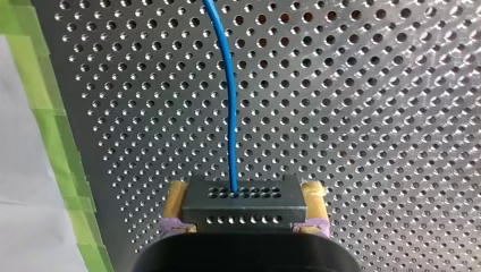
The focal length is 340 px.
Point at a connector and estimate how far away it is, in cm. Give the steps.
Position in the image: (244, 210)
Opposite edges: (182, 203), (304, 203)
Size in pixels = 304 − 182 = 122 px
True size ≈ 4.0 cm
Depth = focal length × true size / size in pixels = 340 × 4.0 / 122 = 11.1 cm
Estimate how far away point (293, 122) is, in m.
0.353
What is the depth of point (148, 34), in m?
0.322
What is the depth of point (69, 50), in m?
0.339
